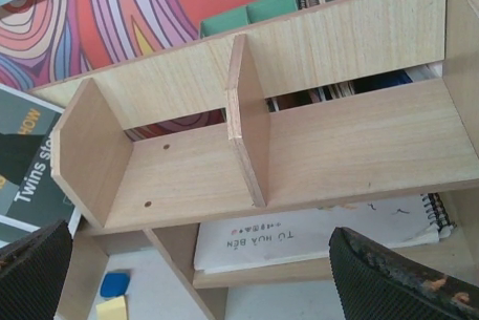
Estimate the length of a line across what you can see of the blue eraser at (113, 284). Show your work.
True span ≈ 4.6 cm
Opposite edges: (102, 284), (128, 284)
Apparent span = 128 − 102 = 26 px
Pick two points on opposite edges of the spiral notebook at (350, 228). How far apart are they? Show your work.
True span ≈ 29.2 cm
Opposite edges: (196, 249), (448, 216)
Apparent span = √((448 − 196)² + (249 − 216)²) = 254 px
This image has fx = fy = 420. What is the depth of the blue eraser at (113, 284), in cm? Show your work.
Depth = focal length × true span / apparent span = 420 × 4.6 / 26 = 74.3 cm
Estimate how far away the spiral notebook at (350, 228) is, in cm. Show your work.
Depth = focal length × true span / apparent span = 420 × 29.2 / 254 = 48.3 cm
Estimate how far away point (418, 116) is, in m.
0.401
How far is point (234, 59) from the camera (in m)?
0.382
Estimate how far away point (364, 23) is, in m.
0.389
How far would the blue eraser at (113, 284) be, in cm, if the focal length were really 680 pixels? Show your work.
Depth = focal length × true span / apparent span = 680 × 4.6 / 26 = 120.3 cm
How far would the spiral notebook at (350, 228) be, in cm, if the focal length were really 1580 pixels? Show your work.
Depth = focal length × true span / apparent span = 1580 × 29.2 / 254 = 181.6 cm
